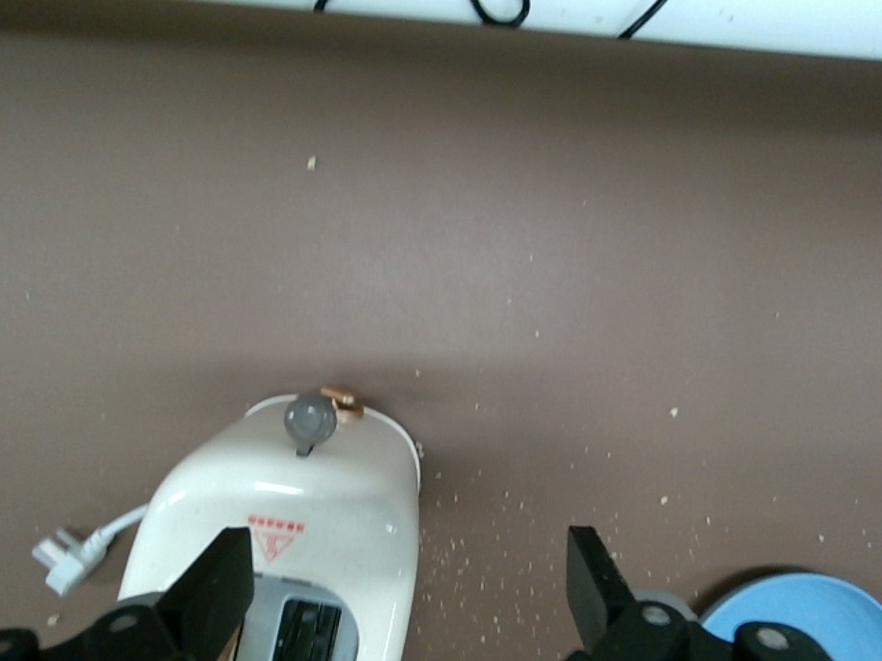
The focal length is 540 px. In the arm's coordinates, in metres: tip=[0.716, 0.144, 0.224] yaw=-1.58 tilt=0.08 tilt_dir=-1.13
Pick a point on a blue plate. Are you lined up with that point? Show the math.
Blue plate: pixel (834, 612)
Where the gripper would land: (409, 404)
Error right in the picture ≈ 0.330 m
Error up in the picture ≈ -0.176 m
Picture right, in the arm's axes = (cos(yaw), sin(yaw)) = (cos(-1.58), sin(-1.58)) = (-0.009, -1.000)
Picture up, in the arm's axes = (-sin(yaw), cos(yaw)) = (1.000, -0.009)
Move = error right · picture right + error up · picture up = 0.330 · (-0.009, -1.000) + (-0.176) · (1.000, -0.009) = (-0.179, -0.328) m
New position = tip + move = (0.716, 0.144) + (-0.179, -0.328) = (0.537, -0.184) m
Length of the move = √((-0.179)² + (-0.328)²) = 0.374 m
Lined up (within 0.02 m)? 0.374 ≥ 0.02, so no
